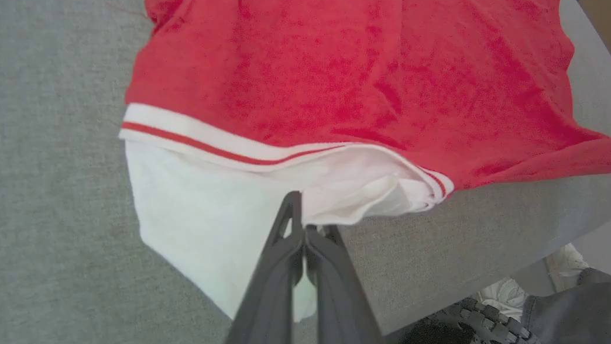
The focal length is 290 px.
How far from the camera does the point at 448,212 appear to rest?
212 millimetres

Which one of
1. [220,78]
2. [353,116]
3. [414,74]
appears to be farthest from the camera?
[414,74]

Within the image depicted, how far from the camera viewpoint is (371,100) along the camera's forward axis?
0.629ft

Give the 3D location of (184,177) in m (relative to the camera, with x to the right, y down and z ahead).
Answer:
(-0.058, 0.003, 0.141)

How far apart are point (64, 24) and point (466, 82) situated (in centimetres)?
27.8

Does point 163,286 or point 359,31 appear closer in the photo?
point 163,286

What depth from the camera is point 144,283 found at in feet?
0.446

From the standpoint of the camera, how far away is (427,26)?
0.240m

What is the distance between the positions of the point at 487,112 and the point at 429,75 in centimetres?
6.5

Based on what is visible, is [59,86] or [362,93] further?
[362,93]

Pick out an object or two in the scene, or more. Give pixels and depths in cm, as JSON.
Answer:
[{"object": "white sleeve", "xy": [199, 229], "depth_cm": 14.1}]

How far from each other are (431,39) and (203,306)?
255 millimetres

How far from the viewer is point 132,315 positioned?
0.434ft

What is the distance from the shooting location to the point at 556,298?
0.546 meters

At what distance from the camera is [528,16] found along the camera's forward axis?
0.314 meters

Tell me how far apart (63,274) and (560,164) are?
30.3 centimetres

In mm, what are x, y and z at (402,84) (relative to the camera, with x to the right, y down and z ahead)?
(73, -66, 213)

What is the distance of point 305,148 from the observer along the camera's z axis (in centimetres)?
16.2
